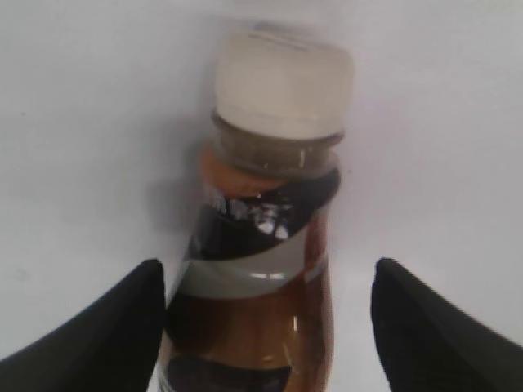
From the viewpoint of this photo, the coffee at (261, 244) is 9.8 cm away.
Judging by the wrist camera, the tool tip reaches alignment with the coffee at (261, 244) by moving up.
